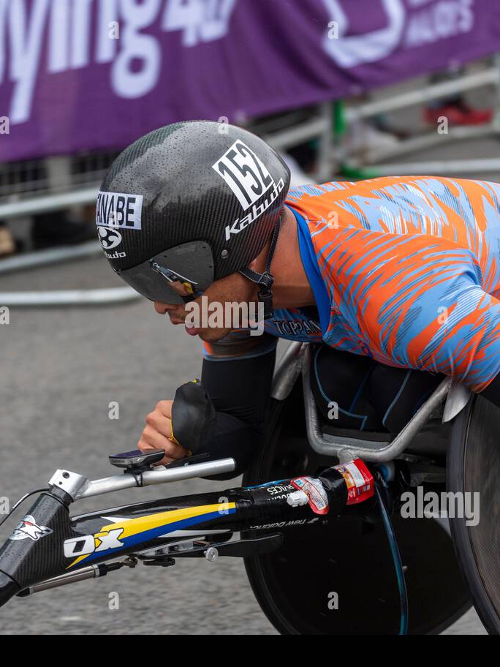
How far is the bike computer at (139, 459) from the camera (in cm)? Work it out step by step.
Opposite edges: (110, 463), (164, 454)
Actual size ≈ 11.8 cm
Size in the image = √((164 - 110)² + (463 - 454)²) = 55 px
Focal length ≈ 1330 px
Depth = focal length × actual size / size in the image = 1330 × 11.8 / 55 = 285.3 cm
